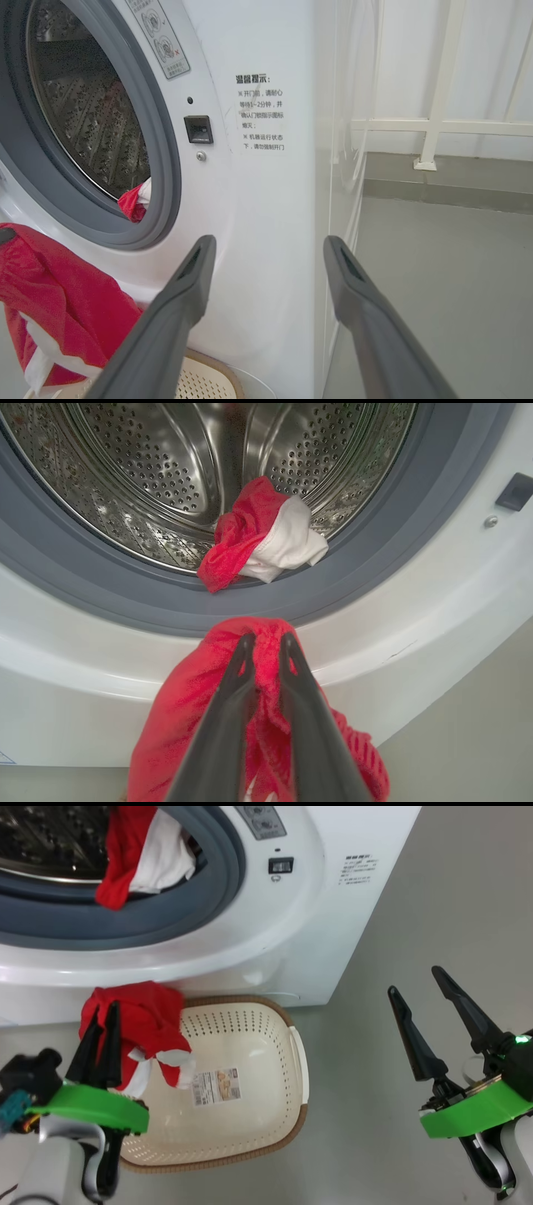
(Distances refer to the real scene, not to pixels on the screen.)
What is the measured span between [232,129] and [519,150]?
115.2cm

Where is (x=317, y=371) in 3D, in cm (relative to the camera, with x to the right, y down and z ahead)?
(5.9, 19.9, 30.7)

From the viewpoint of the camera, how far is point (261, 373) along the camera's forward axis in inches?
13.42

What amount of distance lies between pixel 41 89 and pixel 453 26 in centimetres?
96.8

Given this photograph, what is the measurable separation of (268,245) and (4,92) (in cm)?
41.4

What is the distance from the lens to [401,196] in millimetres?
897

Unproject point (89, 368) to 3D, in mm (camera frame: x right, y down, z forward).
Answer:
(-179, 171, 258)

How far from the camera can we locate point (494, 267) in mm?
637

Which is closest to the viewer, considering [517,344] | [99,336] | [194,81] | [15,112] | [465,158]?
[194,81]

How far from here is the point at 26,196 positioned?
15.45 inches

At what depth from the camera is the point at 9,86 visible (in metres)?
0.34

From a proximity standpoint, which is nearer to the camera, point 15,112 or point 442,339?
point 15,112

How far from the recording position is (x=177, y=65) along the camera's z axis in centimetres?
18.8

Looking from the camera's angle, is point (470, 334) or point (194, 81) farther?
point (470, 334)

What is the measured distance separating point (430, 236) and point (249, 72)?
2.543 feet

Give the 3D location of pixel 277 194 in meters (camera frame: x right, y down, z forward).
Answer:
(0.007, -0.003, 0.191)

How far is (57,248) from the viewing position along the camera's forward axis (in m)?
0.25

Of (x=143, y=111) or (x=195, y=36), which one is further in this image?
(x=143, y=111)

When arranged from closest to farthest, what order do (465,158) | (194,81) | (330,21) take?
(330,21) < (194,81) < (465,158)

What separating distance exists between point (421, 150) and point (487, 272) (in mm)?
469

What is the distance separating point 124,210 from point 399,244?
67.5 cm

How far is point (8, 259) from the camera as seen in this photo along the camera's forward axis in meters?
0.22

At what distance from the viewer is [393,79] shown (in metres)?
0.88
